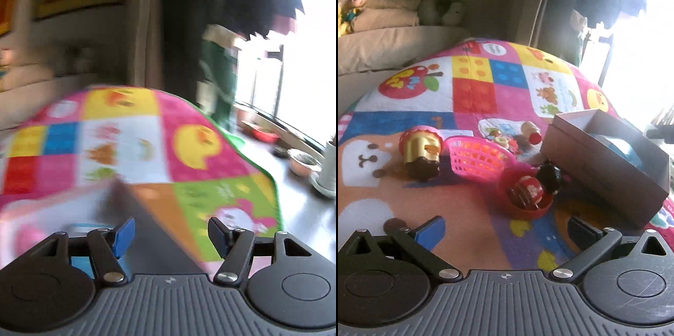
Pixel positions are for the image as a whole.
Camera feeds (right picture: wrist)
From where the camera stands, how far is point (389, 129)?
0.27 m

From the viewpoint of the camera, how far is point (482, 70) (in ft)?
1.41

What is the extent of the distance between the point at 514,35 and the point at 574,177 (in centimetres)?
85.0

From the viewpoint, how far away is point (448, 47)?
94.5 cm

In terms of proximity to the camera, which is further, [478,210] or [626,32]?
[626,32]

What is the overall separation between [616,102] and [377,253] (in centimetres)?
299.1

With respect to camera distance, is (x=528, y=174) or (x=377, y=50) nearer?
(x=528, y=174)

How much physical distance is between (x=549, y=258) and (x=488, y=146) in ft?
0.44

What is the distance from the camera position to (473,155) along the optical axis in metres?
0.21

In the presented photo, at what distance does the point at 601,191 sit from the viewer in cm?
24.7

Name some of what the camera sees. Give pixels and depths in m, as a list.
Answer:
- brown box [603, 160]: 0.231 m
- black round toy [548, 177]: 0.195 m
- little bottle [531, 131]: 0.321 m
- play mat [427, 196]: 0.191 m
- toy cupcake [422, 152]: 0.190 m

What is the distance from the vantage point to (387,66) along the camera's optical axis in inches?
34.18

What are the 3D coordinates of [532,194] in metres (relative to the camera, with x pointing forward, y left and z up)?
(0.186, -0.025, -0.026)

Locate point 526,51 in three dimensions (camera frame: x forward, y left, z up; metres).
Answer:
(0.547, -0.069, 0.378)

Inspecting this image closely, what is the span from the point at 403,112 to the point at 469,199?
227 millimetres

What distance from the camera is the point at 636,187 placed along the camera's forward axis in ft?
0.68

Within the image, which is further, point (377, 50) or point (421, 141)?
point (377, 50)

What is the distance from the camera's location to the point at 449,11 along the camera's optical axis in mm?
879
